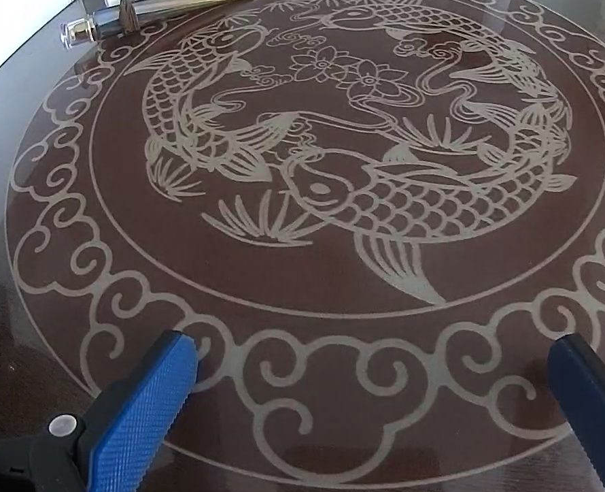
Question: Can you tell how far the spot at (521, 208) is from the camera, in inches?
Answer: 5.5 inches

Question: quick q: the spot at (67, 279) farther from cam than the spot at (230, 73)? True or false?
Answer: false

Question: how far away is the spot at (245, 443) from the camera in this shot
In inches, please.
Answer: 4.3 inches

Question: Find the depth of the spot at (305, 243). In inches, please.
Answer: 5.6 inches

